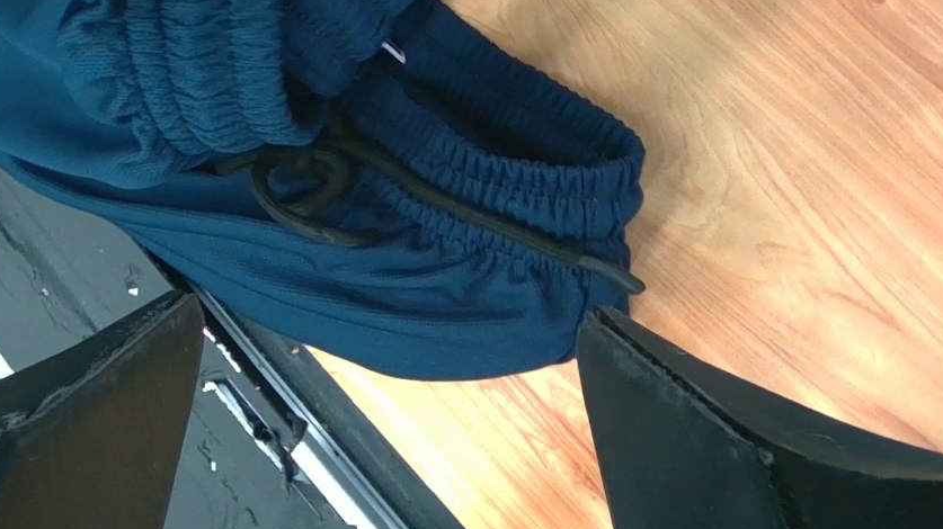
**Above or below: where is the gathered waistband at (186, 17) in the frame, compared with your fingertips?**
The gathered waistband at (186, 17) appears above the fingertips in the frame.

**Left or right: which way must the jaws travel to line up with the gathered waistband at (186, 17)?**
Confirmed: left.

